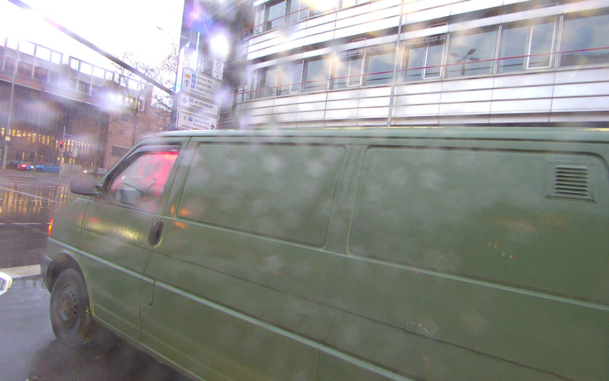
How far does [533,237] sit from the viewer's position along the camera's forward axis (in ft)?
3.47

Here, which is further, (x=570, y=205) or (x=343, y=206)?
(x=343, y=206)

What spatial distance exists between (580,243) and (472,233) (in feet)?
1.10

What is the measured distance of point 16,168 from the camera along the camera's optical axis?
32689mm

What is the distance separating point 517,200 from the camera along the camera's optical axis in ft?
4.02

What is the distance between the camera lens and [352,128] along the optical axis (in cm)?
168

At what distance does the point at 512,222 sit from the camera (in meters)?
1.11

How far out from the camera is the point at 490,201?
3.80ft

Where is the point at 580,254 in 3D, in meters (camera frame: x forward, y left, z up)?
(1.06, -0.93, -0.18)

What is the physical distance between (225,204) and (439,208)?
113cm

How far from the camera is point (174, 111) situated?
50.0ft

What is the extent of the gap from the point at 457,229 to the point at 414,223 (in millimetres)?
222

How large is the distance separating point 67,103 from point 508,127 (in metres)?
68.6

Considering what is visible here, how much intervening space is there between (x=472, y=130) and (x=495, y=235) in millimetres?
493

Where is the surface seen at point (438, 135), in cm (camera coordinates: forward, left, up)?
(135, -57, 26)

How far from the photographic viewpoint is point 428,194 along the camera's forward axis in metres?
1.36

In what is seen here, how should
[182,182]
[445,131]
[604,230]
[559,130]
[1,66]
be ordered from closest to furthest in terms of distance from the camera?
1. [604,230]
2. [559,130]
3. [445,131]
4. [182,182]
5. [1,66]

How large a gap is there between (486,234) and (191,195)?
167 centimetres

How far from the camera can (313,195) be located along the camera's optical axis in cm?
147

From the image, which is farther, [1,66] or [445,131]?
[1,66]

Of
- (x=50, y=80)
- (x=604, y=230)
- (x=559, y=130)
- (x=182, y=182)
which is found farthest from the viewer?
(x=50, y=80)

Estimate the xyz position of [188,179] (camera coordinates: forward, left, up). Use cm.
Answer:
(209, 78, 12)

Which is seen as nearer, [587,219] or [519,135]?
[587,219]
